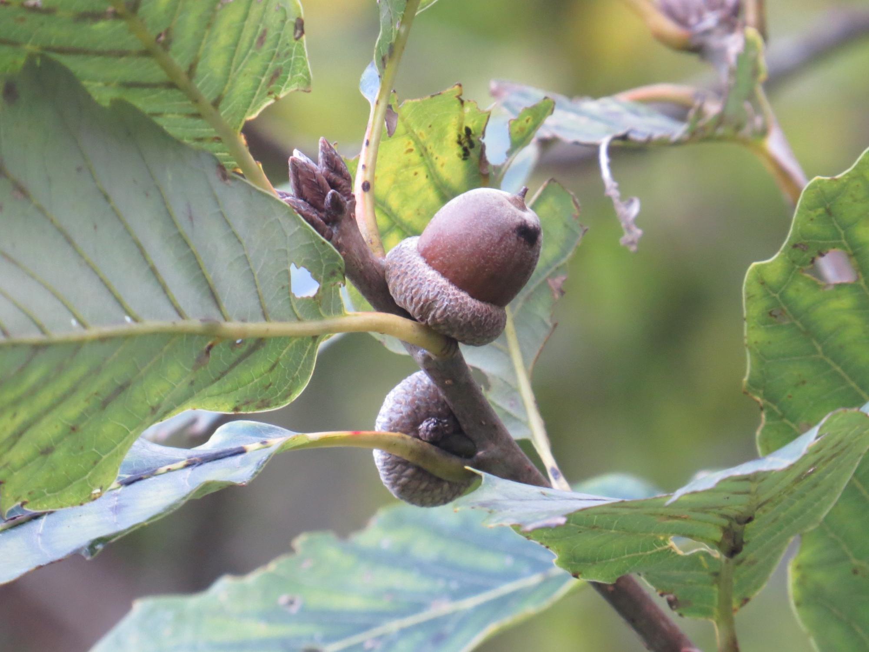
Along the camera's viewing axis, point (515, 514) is 13.3 centimetres out.
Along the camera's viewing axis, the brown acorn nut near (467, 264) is 14.4 centimetres out.
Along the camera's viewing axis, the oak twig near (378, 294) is 14.9 centimetres out.
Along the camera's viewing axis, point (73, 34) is 13.3 centimetres out.
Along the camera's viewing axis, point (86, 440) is 13.6 centimetres out.
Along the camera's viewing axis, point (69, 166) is 13.1 centimetres out.
